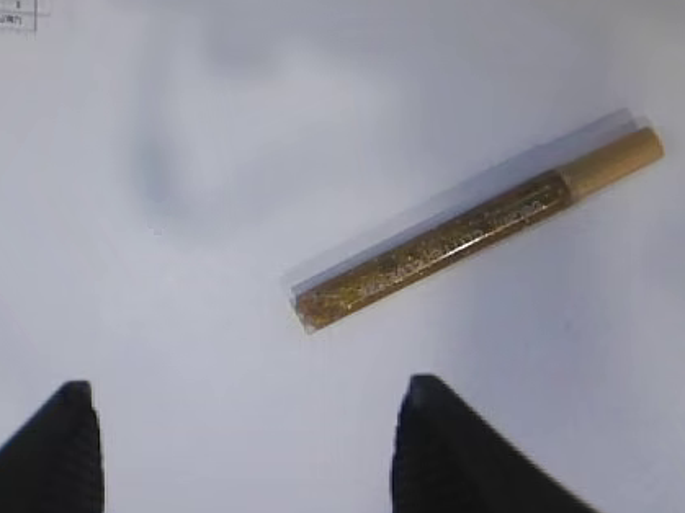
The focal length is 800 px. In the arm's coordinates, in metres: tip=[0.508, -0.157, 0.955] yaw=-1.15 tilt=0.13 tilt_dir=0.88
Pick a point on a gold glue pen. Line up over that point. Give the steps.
Gold glue pen: at (550, 193)
Where the gripper would land: (260, 160)
Offset right in the image ~ 0.095 m
Offset up in the image ~ -0.008 m
Image right, in the arm's axes = (cos(yaw), sin(yaw)) = (cos(-1.15), sin(-1.15)) = (0.408, -0.913)
Image up, in the arm's axes = (-sin(yaw), cos(yaw)) = (0.913, 0.408)
Move = offset right * image right + offset up * image up = 0.095 * (0.408, -0.913) + (-0.008) * (0.913, 0.408) = (0.031, -0.090) m
Goal = tip + move = (0.508, -0.157) + (0.031, -0.090) = (0.539, -0.247) m
Length of the move = sqrt(0.031**2 + (-0.090)**2) = 0.095 m
Lined up before the move (within 0.02 m)? 0.095 >= 0.02, so no
